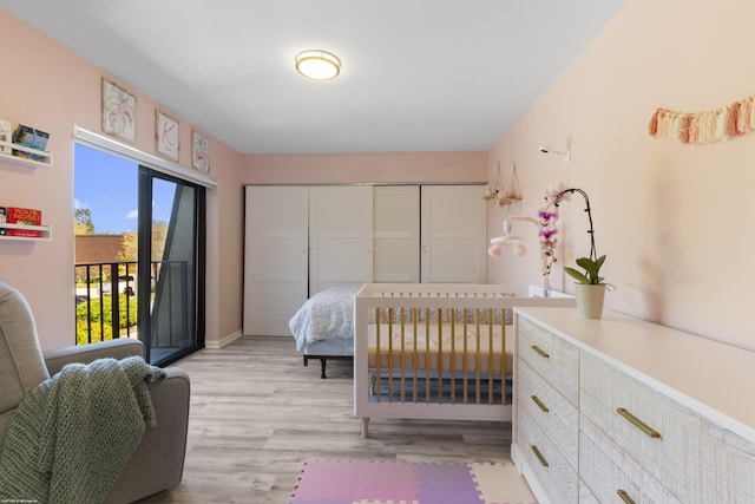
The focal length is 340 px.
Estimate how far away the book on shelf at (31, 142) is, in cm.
173.2
